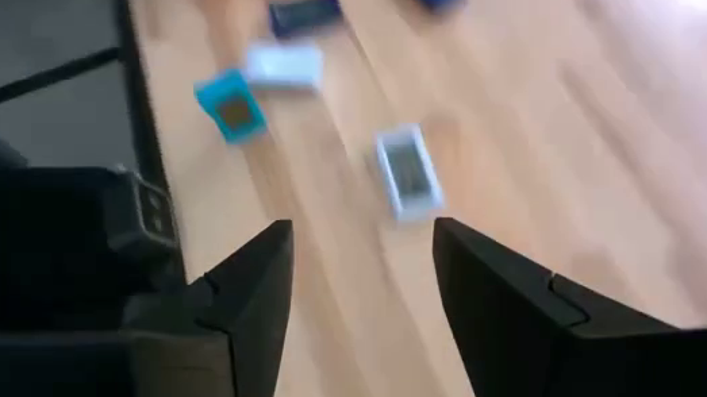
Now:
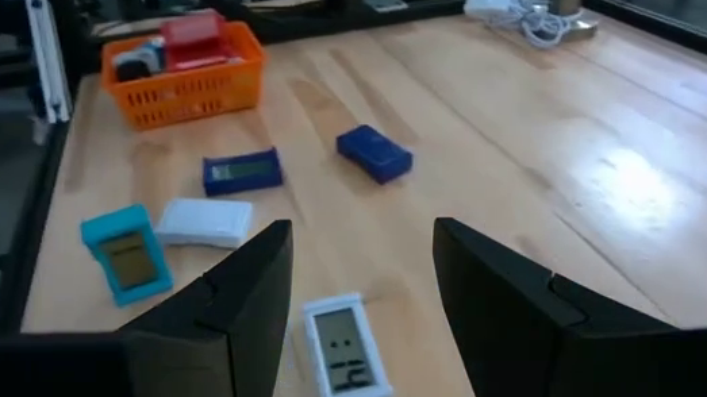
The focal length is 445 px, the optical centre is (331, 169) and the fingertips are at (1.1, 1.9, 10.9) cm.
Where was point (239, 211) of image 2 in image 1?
[312, 58]
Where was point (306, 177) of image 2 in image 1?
[364, 14]
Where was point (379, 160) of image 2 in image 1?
out of view
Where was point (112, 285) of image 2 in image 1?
[224, 132]
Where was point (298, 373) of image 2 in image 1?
[372, 185]
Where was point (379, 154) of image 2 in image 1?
out of view
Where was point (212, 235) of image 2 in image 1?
[294, 83]
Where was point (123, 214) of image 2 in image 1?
[227, 82]
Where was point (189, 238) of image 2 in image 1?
[274, 86]
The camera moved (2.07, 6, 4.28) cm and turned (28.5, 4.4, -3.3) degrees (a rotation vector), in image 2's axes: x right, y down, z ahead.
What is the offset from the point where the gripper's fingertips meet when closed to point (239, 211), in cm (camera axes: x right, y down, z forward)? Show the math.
Same point in image 1: (312, 58)
Lens distortion: small
Corrected for the turn = (312, 58) rotated by (-28.5, -4.4, 3.3) degrees = (277, 282)
Shift in y = 282 − 211 = 71 px
Pixels from centre = 282 − 169 = 113 px
Depth = (focal length × move down − pixels from centre × move ahead) / shift = (445 × 6 − 113 × 4.28) / 71 = (2670 − 483.64) / 71 = 2186.36 / 71 = 30.8 cm
Right of the camera = (x − centre x) × depth / focal length = (239 − 331) × 30.8 / 445 = -6.4 cm
Down from the camera = (y − centre y) × depth / focal length = (211 − 169) × 30.8 / 445 = 2.9 cm
From the fingertips = (right, down, depth) − fingertips = (-6.4, 2.9, 30.8) − (1.1, 1.9, 10.9) = (-7.5, 1.0, 19.9) cm
Would closing now pinch that exact spot? no
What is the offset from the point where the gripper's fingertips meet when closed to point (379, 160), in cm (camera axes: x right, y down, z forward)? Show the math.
Same point in image 1: out of view, so can't triangulate
Estimated depth ≈ 35.8 cm
Right of the camera = (x − centre x) × depth / focal length = (379 − 331) × 35.8 / 445 = 3.9 cm
Down from the camera = (y − centre y) × depth / focal length = (160 − 169) × 35.8 / 445 = -0.7 cm
From the fingertips = (right, down, depth) − fingertips = (3.9, -0.7, 35.8) − (1.1, 1.9, 10.9) = (2.8, -2.6, 24.9) cm
Would closing now pinch that exact spot? no
